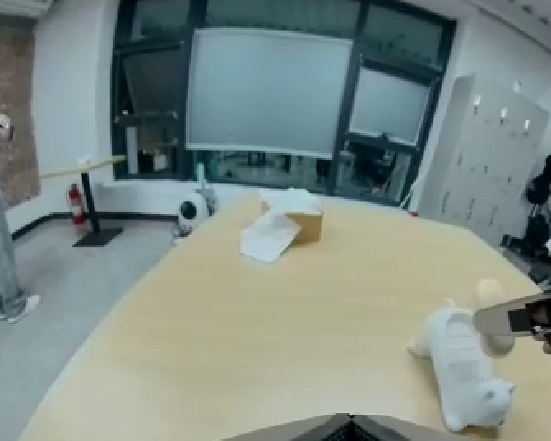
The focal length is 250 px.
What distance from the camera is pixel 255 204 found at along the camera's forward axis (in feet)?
2.872

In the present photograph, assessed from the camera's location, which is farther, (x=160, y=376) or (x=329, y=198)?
(x=329, y=198)

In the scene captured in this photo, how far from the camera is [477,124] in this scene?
1.655 m

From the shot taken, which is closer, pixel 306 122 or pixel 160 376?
pixel 160 376

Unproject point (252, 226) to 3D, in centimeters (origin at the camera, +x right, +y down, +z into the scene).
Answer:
(-5.0, 1.2, 56.0)

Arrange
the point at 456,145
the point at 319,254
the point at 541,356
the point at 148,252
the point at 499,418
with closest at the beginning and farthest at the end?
1. the point at 499,418
2. the point at 541,356
3. the point at 319,254
4. the point at 456,145
5. the point at 148,252

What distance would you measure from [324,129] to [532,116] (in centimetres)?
198.0

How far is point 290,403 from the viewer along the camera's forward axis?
0.683ft

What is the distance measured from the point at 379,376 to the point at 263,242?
1.173ft

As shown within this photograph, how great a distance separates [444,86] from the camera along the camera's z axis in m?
2.118

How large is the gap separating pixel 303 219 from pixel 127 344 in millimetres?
412

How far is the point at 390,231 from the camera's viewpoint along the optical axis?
726 mm

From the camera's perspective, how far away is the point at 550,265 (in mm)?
1804

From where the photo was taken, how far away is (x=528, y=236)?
2.038 m

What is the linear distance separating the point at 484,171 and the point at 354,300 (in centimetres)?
222.8

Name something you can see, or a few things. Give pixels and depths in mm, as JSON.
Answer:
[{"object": "holder", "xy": [463, 369], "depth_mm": 183}, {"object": "crumpled white cloth", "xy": [263, 237], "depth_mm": 542}, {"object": "small cardboard box", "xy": [301, 224], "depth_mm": 576}]

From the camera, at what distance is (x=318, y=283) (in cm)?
42.7

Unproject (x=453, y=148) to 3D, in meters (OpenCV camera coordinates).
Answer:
(1.429, -0.702, 1.804)
